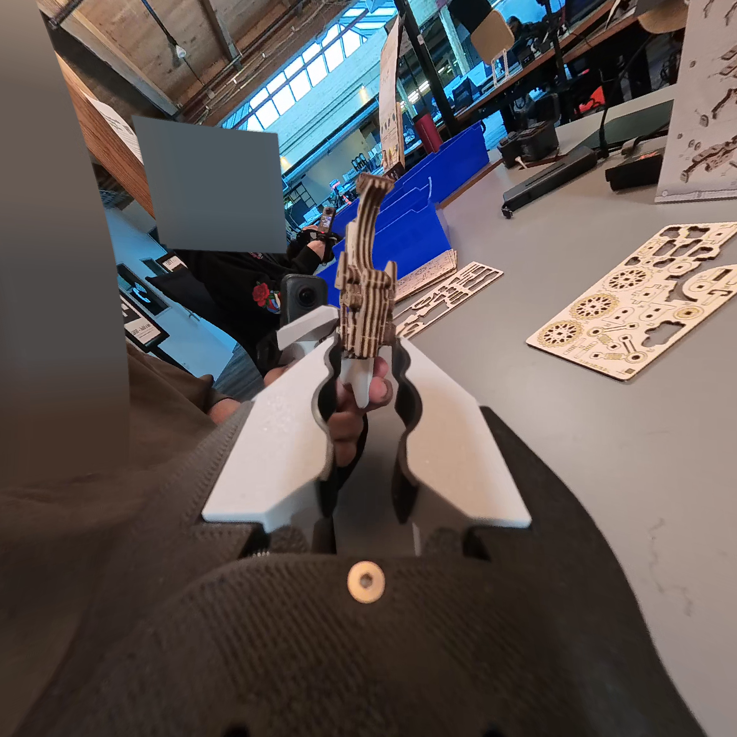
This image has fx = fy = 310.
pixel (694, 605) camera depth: 122 mm
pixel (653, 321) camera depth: 220 mm
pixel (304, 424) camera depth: 86 mm
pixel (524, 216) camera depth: 486 mm
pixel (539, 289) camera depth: 330 mm
